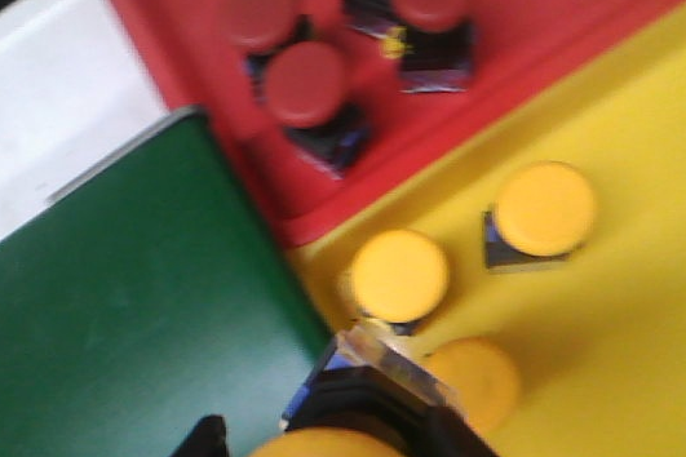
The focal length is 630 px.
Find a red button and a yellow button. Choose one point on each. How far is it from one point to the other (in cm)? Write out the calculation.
Red button: pixel (305, 80), depth ≈ 26.7 cm
Yellow button: pixel (547, 205), depth ≈ 24.5 cm
Offset across the image ≈ 10.9 cm
Depth offset = 26.7 - 24.5 = 2.2 cm
Distance = √(offset across the image² + depth offset²) = √(10.9² + 2.2²) = 11.1 cm
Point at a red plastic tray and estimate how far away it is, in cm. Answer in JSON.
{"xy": [535, 38], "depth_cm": 33.3}
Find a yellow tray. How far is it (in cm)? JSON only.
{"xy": [622, 336], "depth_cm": 30.2}
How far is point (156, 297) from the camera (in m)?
0.273
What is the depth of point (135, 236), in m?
0.278
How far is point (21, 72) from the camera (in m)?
0.381
